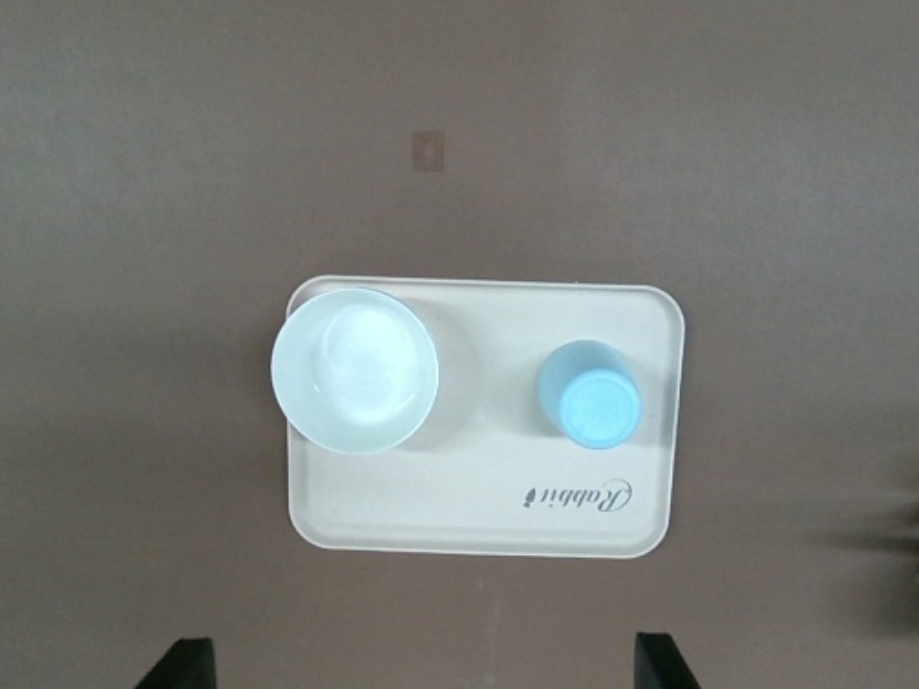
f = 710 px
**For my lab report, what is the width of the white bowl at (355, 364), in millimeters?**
118 mm.

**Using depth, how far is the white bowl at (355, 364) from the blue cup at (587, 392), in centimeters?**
18.2 cm.

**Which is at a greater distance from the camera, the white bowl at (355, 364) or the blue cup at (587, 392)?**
The white bowl.

